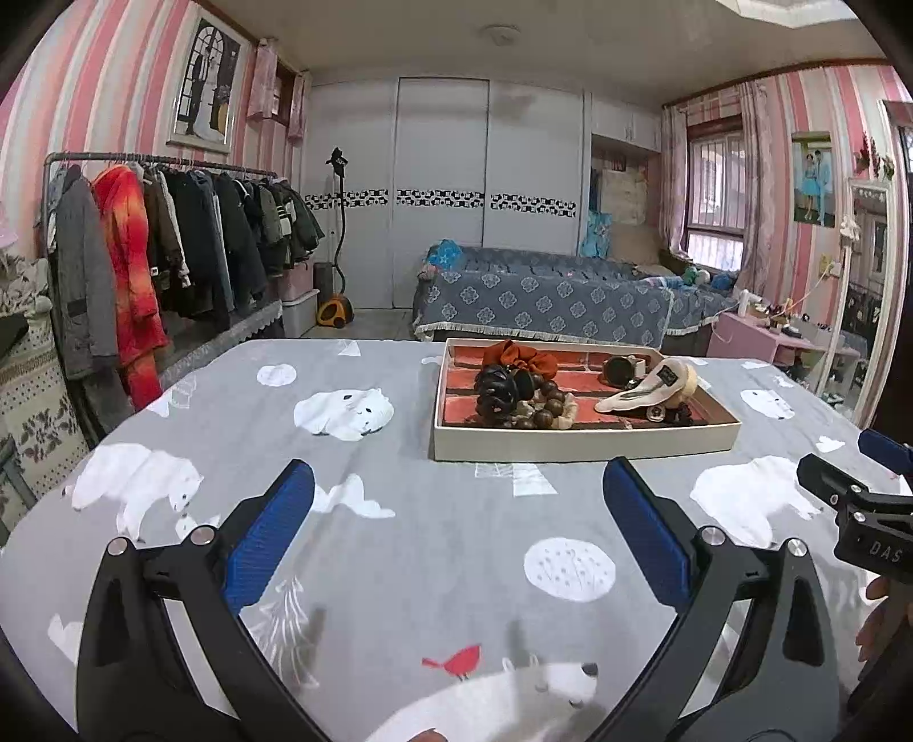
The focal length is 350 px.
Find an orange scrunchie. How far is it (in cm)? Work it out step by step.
Position in the image: (505, 354)
Edge pixels: (485, 349), (557, 366)
Size in pixels = sqrt((557 - 485)**2 + (366 - 349)**2) = 74 px
Physical size ~ 9.5 cm
Distance = focal length * physical size / size in pixels = 350 * 9.5 / 74 = 44.9 cm
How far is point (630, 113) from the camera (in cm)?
282.4
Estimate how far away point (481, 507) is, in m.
0.251
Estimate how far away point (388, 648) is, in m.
0.140
